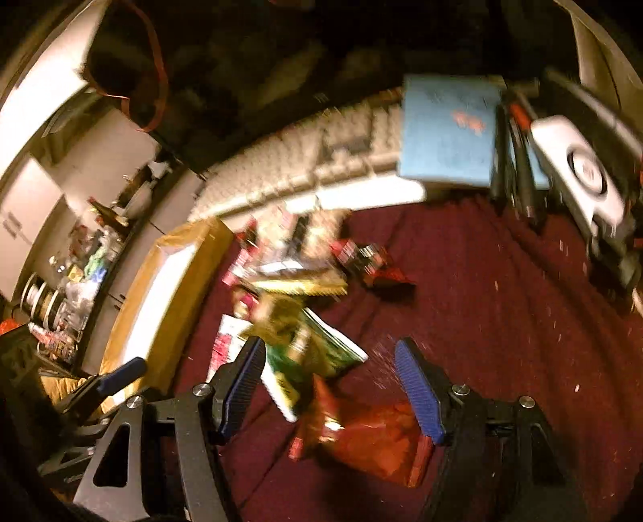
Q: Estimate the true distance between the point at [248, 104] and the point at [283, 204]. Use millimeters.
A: The estimated distance from the point at [283, 204] to the point at [248, 104] is 186 millimeters.
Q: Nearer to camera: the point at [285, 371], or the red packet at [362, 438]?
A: The point at [285, 371] and the red packet at [362, 438] differ in depth, and the closer of them is the red packet at [362, 438].
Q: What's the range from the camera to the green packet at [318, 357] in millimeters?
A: The green packet at [318, 357] is at a depth of 141 millimeters.
